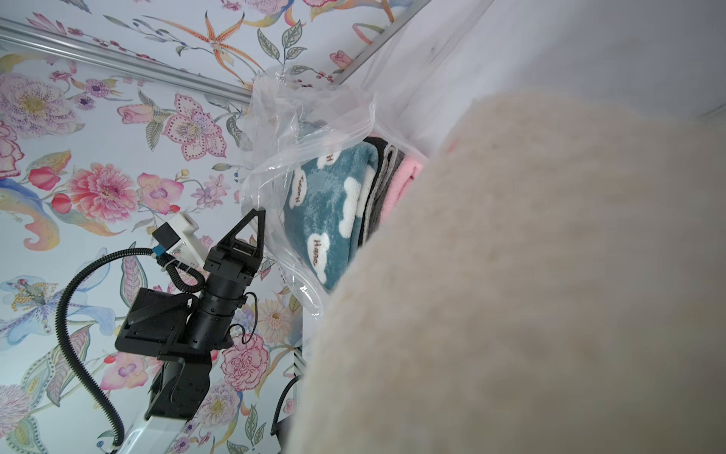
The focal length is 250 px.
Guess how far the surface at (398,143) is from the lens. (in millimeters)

Close to 372 millimeters.

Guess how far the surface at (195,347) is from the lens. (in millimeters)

Close to 346 millimeters.

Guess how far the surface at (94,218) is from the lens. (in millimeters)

Close to 587 millimeters.

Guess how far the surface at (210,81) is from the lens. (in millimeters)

Close to 698 millimeters.

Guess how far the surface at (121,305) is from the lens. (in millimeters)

Close to 609 millimeters.

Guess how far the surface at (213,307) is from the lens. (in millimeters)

Close to 351 millimeters.

